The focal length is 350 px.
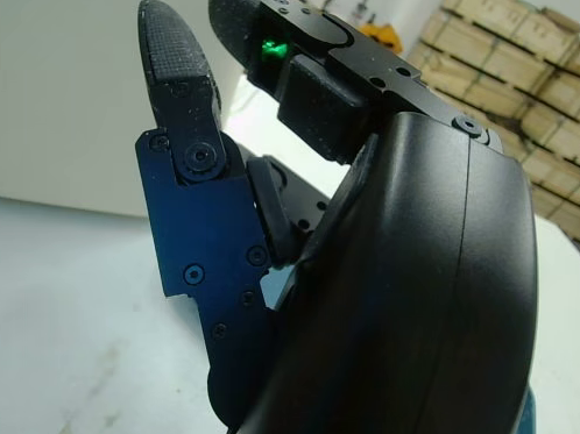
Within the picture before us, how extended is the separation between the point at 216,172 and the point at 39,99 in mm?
164

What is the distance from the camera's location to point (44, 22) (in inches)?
6.19

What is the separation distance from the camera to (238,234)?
0.247 feet

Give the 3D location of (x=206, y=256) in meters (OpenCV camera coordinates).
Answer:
(-0.018, 0.008, 0.075)

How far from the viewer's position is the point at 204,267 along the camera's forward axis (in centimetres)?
7.5

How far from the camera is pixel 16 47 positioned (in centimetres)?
16.1

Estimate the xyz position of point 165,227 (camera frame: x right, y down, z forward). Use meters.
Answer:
(-0.026, 0.002, 0.074)

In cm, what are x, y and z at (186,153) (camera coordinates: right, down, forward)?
(-2.2, -1.4, 7.5)

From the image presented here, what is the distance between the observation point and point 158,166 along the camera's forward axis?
0.075m

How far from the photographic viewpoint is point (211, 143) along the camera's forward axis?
3.00 inches

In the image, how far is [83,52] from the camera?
0.171 m

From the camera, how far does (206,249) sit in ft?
0.245

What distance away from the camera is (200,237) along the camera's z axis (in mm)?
75
